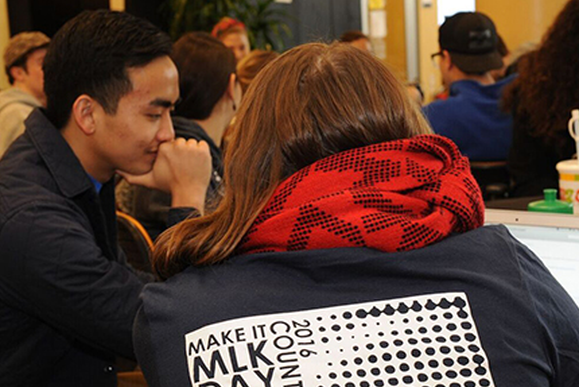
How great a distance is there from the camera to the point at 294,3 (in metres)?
9.30

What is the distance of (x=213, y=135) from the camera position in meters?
2.99

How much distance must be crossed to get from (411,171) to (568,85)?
2.06 metres

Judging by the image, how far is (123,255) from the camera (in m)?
2.05

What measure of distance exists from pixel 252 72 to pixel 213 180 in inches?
46.5

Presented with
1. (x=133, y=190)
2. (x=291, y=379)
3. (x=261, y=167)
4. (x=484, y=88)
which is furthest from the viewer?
(x=484, y=88)

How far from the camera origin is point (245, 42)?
5.45m

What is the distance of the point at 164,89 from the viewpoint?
6.31 feet

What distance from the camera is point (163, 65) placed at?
1.91 metres

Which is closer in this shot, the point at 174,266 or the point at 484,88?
the point at 174,266

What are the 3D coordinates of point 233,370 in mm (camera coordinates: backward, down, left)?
(-886, 177, 56)

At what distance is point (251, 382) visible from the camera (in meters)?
0.88

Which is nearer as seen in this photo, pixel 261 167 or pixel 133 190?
pixel 261 167

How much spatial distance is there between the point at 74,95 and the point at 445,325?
1.17 meters

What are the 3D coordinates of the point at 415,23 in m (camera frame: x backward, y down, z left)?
(-10.27, -1.95, -1.45)

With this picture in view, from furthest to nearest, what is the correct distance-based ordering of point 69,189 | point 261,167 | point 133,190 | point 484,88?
1. point 484,88
2. point 133,190
3. point 69,189
4. point 261,167

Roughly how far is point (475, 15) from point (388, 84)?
306 centimetres

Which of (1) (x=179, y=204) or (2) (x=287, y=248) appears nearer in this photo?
(2) (x=287, y=248)

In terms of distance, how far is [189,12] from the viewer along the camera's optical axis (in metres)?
8.15

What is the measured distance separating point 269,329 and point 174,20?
7.68 metres

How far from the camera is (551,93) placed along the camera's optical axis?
288 centimetres

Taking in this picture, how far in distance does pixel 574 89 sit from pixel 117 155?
5.33ft

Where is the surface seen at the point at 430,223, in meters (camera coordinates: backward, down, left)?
(-0.96, 0.03, -0.15)
